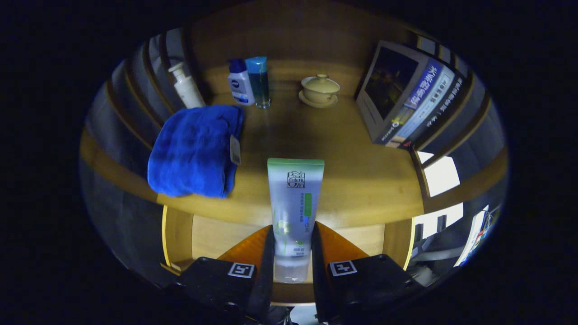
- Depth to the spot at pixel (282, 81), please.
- around 32.4 cm
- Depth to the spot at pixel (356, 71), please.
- around 26.8 cm
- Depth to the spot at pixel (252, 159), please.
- around 25.2 cm
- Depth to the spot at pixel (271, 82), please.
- around 32.8 cm
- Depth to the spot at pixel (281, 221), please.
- around 11.4 cm
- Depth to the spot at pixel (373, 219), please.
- around 20.5 cm
